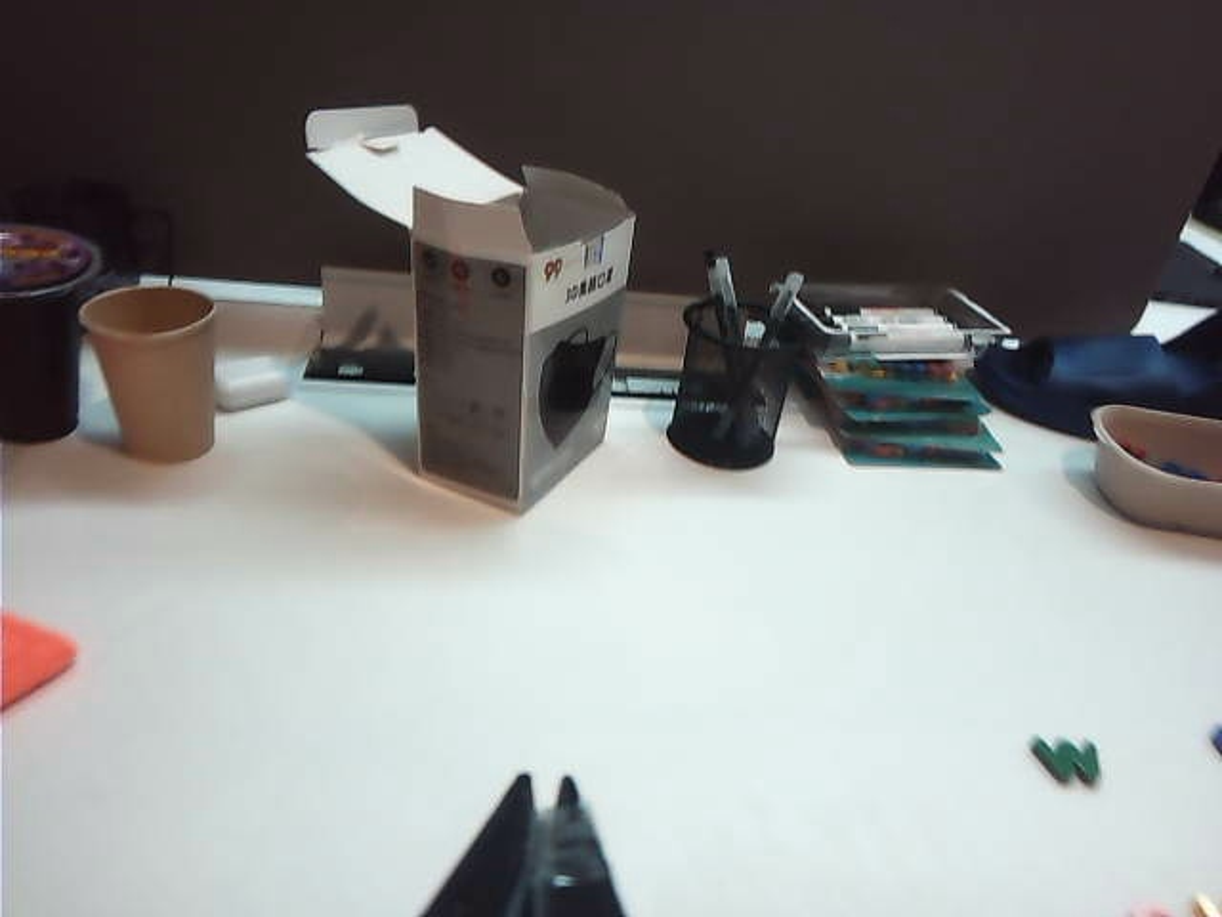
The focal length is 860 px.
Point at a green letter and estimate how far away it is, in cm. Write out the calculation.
Position in the image: (1066, 761)
Edge pixels: (1038, 759), (1099, 764)
Size in pixels = sqrt((1099 - 1038)^2 + (764 - 759)^2) = 61 px
Real size ≈ 3.0 cm
Distance from the camera = focal length * real size / size in pixels = 860 * 3.0 / 61 = 42.3 cm
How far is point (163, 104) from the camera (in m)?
0.671
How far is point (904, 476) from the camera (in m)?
0.654
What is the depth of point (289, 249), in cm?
74.3
